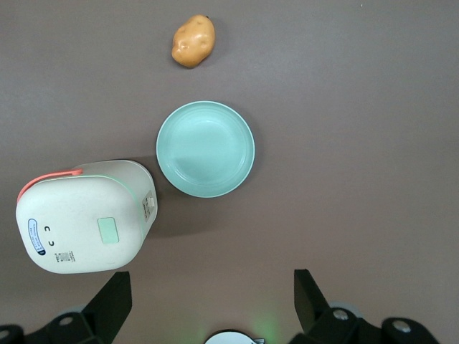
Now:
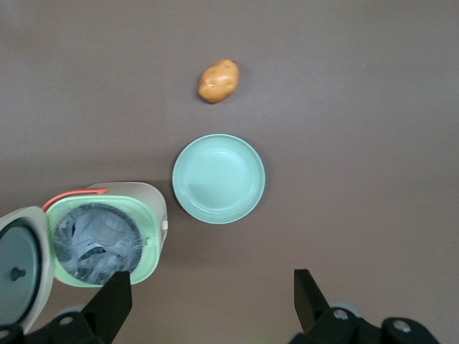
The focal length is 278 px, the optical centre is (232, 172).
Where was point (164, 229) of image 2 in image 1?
[151, 207]
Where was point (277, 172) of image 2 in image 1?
[269, 137]
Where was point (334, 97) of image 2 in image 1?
[327, 47]
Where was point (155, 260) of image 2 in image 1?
[139, 240]
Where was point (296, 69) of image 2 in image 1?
[281, 19]
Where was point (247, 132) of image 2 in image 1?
[232, 96]
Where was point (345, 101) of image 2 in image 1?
[340, 51]
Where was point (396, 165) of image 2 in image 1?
[403, 120]
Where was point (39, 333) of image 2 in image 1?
on the gripper
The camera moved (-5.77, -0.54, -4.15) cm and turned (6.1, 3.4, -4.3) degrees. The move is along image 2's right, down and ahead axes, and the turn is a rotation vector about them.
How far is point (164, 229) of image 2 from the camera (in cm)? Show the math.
Same point in image 1: (151, 207)
Lens distortion: small
With the camera's turn undone = (151, 207) rotated by (-6.1, -3.4, 4.3) degrees = (127, 231)
Shift in x = 127 - 164 = -37 px
Pixels from centre = 127 - 232 = -105 px
Depth = (focal length * move right - pixels from centre * move ahead) / shift = (278 * (-5.77) - (-105) * (-4.15)) / (-37) = (-1604.06 - 435.75) / (-37) = -2039.81 / (-37) = 55.1 cm
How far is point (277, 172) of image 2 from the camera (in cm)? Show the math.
Same point in image 1: (269, 137)
Lens distortion: small
With the camera's turn undone = (269, 137) rotated by (-6.1, -3.4, 4.3) degrees = (253, 169)
Shift in x = 253 - 277 = -24 px
Pixels from centre = 253 - 232 = 21 px
Depth = (focal length * move right - pixels from centre * move ahead) / shift = (278 * (-5.77) - 21 * (-4.15)) / (-24) = (-1604.06 - (-87.15)) / (-24) = -1516.91 / (-24) = 63.2 cm
